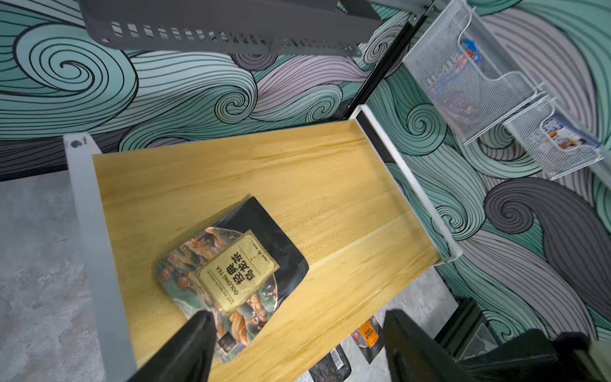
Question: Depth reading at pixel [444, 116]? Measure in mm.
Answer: 569

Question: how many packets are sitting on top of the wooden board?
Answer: There's one packet on the board.

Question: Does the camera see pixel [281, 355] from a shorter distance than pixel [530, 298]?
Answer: Yes

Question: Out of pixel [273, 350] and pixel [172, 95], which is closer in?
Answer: pixel [273, 350]

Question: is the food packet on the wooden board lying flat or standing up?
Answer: It's lying flat on the board with its printed front facing up.

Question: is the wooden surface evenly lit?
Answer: No, it's brighter toward the upper middle and right and a bit dimmer toward the lower left.

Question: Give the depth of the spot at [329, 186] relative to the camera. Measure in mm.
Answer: 238

